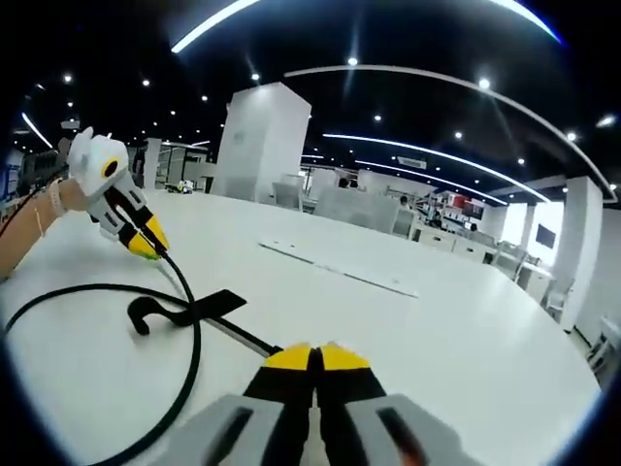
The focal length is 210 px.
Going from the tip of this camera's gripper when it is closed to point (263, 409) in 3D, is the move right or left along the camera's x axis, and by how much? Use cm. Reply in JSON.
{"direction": "left", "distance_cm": 2.7}

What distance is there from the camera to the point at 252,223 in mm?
569

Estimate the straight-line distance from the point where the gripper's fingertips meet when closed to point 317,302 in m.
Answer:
0.10

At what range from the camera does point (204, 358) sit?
0.11 metres

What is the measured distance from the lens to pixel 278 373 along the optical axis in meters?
0.07

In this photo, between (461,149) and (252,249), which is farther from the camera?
(461,149)

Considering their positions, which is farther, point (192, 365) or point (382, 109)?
point (382, 109)

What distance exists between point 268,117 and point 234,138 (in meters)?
0.68

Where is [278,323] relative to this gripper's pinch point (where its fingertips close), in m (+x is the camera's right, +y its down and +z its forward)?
(-0.042, 0.013, 0.045)

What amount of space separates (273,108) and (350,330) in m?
3.11

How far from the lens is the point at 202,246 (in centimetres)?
31.8

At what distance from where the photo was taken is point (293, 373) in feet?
0.24

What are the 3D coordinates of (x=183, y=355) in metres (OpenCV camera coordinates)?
(-0.091, 0.076, 0.107)

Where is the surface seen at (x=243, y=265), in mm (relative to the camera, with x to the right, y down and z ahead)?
(-100, 26, 280)

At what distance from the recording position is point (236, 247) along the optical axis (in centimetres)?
34.9

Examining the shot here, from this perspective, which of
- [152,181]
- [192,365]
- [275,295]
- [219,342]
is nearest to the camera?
[192,365]

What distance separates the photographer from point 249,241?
0.40m

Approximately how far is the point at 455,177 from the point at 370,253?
19.970 feet

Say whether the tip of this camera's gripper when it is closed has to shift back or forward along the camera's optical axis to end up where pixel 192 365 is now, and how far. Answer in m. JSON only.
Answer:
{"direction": "back", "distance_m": 0.030}

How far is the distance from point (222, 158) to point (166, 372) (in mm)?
3472

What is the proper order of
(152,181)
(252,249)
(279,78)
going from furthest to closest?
1. (152,181)
2. (279,78)
3. (252,249)

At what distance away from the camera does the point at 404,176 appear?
16.293 feet

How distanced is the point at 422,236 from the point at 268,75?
10.551 feet

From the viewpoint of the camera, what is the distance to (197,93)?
2.76 m

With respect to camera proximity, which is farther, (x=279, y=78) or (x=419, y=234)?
(x=279, y=78)

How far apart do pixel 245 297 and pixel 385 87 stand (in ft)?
12.01

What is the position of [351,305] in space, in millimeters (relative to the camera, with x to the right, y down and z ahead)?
(45, 67, 227)
